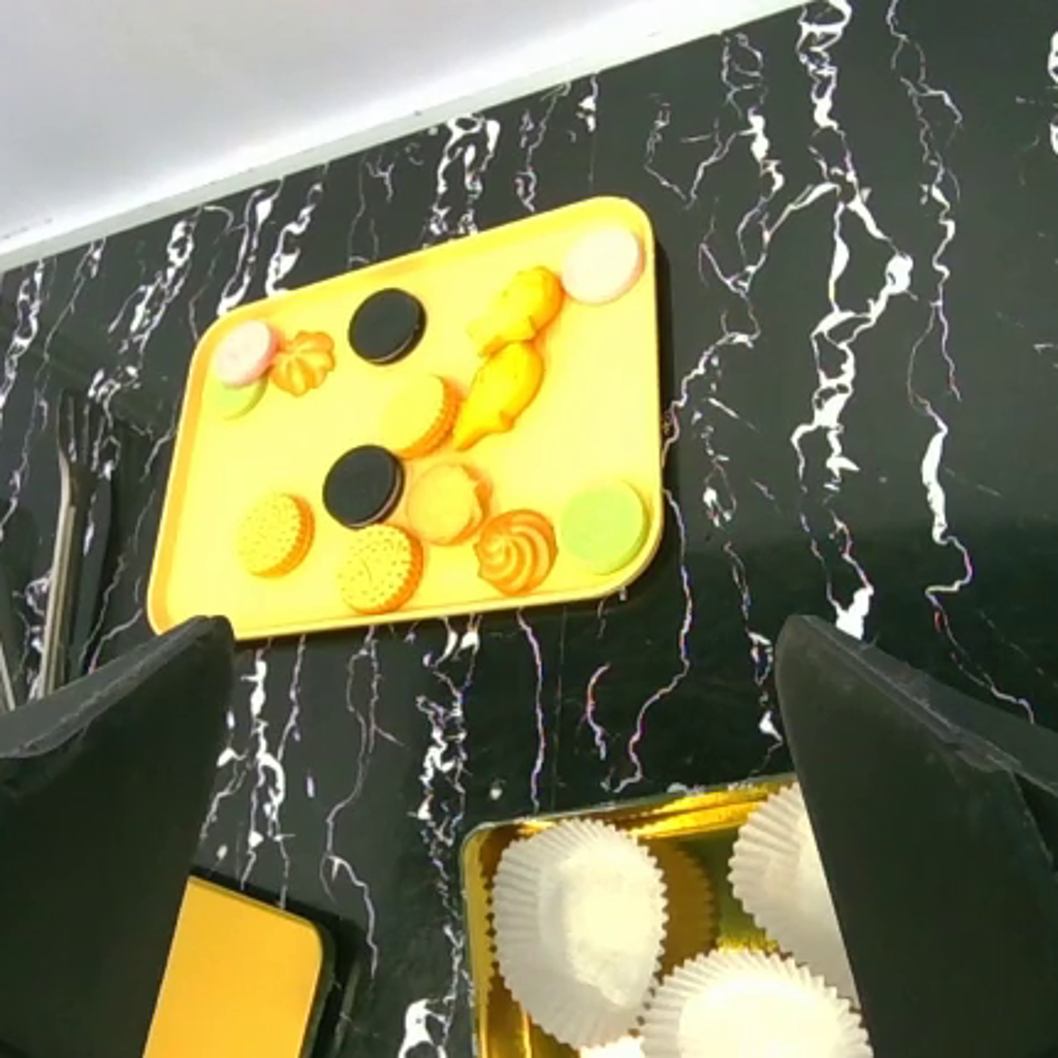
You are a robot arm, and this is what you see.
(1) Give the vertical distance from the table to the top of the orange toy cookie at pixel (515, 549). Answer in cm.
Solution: 1.5
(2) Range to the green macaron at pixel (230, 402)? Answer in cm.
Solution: 59.0
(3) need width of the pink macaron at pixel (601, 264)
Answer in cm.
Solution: 4.4
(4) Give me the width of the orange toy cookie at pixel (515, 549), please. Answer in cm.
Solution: 3.8
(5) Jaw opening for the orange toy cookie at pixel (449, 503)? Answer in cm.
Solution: 4.1
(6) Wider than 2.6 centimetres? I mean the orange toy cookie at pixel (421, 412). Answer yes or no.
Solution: yes
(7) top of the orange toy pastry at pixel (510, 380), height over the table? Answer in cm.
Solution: 1.8
